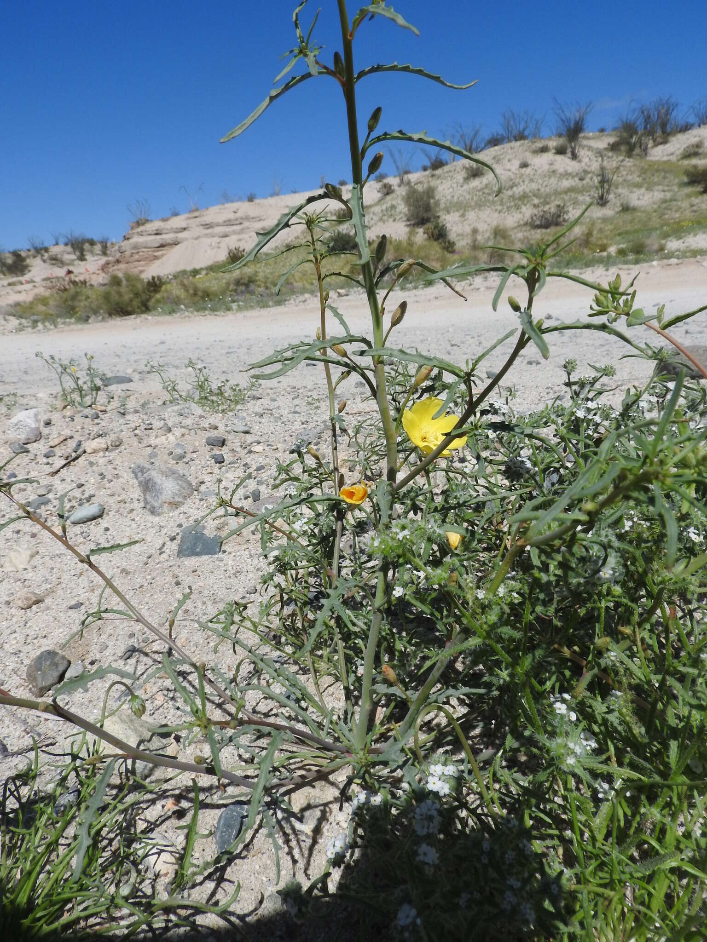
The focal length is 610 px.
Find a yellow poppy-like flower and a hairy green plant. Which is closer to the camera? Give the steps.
Yellow poppy-like flower: at (430, 427), depth ≈ 34.1 cm
Hairy green plant: at (200, 388), depth ≈ 77.7 cm
Compare the depths: 34.1 < 77.7
Closer: yellow poppy-like flower
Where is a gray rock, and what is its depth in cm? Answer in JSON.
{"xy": [162, 487], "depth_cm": 58.0}
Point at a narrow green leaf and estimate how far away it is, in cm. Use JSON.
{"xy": [433, 143], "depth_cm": 26.7}
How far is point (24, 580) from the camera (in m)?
0.498
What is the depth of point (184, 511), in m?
0.563
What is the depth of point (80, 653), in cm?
42.9
